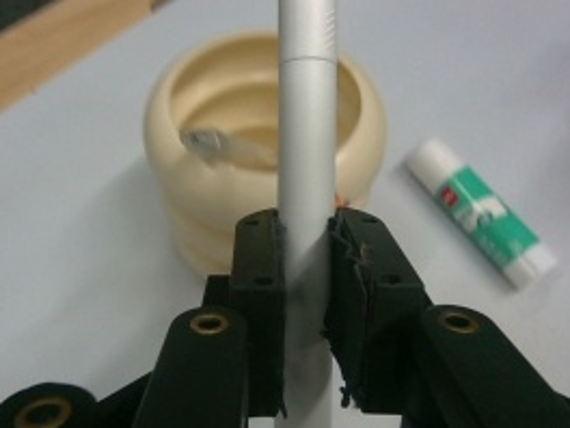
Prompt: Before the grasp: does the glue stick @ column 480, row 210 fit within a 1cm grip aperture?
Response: nope

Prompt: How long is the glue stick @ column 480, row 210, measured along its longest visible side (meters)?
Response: The longest side of the glue stick @ column 480, row 210 is approximately 0.096m.

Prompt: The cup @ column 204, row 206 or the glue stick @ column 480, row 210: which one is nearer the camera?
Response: From the camera's viewpoint, the closer of the cup @ column 204, row 206 and the glue stick @ column 480, row 210 is the cup.

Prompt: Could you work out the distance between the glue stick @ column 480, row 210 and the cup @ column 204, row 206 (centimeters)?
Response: The distance separating the glue stick @ column 480, row 210 and the cup @ column 204, row 206 is roughly 16.0cm.

